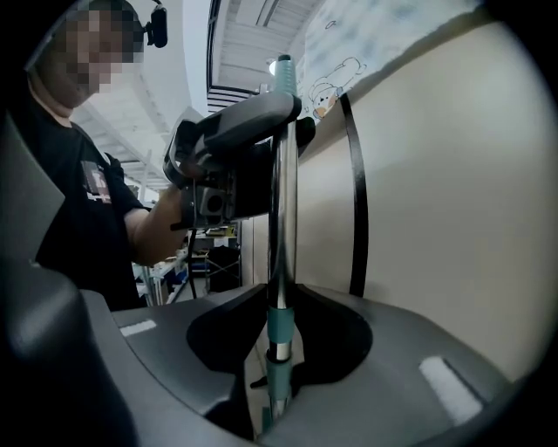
Question: Which lies at the greater depth: the spot at (211, 232) or the spot at (379, 264)?
Answer: spot at (211, 232)

Question: Which lies at the greater depth: the spot at (231, 120) or the spot at (247, 251)?
Answer: spot at (247, 251)

Question: Which lies at the greater depth: the spot at (332, 237) or the spot at (350, 131)?
Answer: spot at (332, 237)

Question: Could you estimate how far the spot at (204, 266) is from the camera? Answer in cm. Number only.
Answer: 246.0

